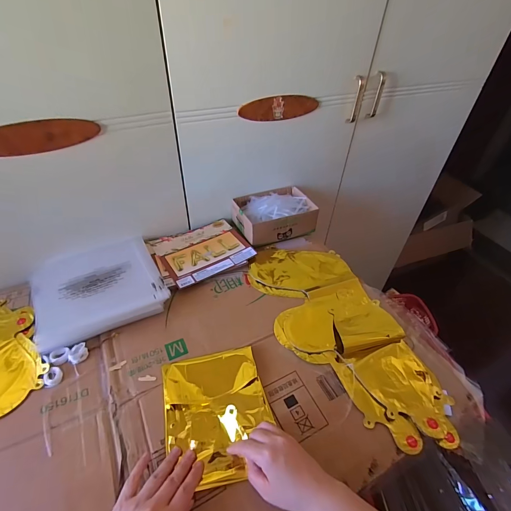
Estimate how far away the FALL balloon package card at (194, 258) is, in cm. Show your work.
Opposite edges: (158, 269), (242, 236)
Physical size ≈ 20.5 cm
Size in the image = sqrt((242 - 158)^2 + (269 - 236)^2) = 90 px
Focal length ≈ 300 px
Depth = focal length * physical size / size in the image = 300 * 20.5 / 90 = 68.3 cm
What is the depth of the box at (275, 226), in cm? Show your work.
Opposite edges: (235, 225), (317, 206)
Physical size ≈ 21.0 cm
Size in the image = sqrt((317 - 235)^2 + (225 - 206)^2) = 84 px
Depth = focal length * physical size / size in the image = 300 * 21.0 / 84 = 75.0 cm
